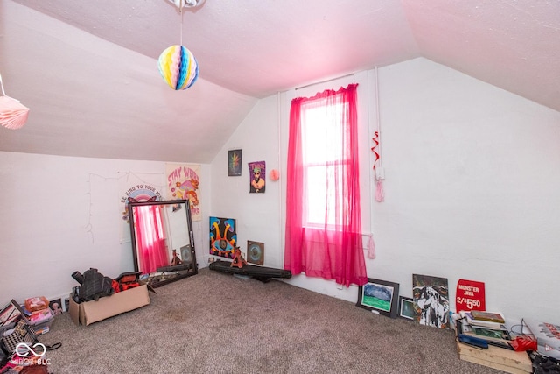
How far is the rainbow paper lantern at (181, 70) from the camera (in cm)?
130.7
